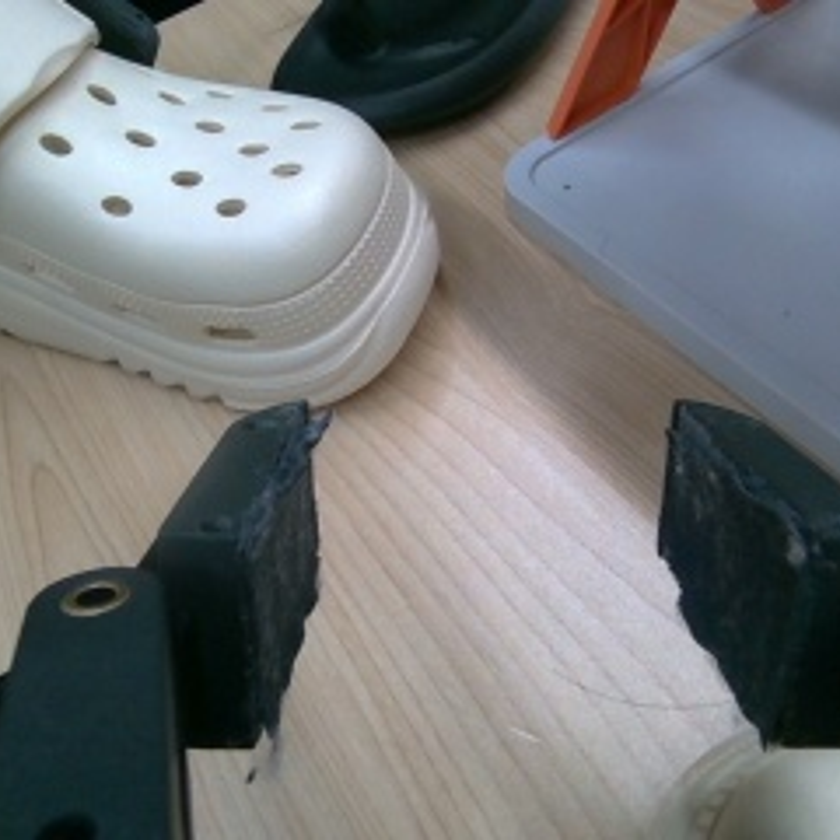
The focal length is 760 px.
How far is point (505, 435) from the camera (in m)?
0.223
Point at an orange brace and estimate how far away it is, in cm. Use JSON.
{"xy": [628, 54], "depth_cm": 27.0}
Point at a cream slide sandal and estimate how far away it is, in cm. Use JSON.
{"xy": [134, 215], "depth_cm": 21.3}
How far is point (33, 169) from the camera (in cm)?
21.8
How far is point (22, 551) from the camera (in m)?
0.233
